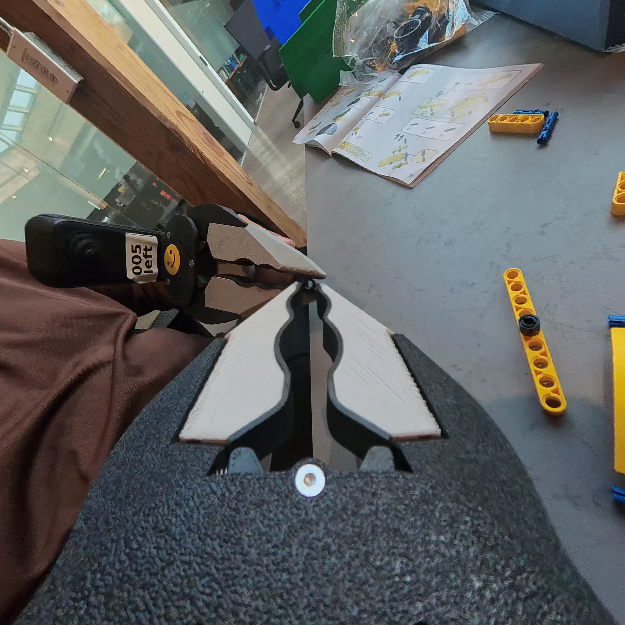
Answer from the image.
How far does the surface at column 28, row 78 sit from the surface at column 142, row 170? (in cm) 117.7
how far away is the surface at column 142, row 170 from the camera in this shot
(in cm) 358.7
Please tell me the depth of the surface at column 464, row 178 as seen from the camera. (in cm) 19.8
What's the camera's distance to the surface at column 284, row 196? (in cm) 224.1
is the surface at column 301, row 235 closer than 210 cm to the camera Yes
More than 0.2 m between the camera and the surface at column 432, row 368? No
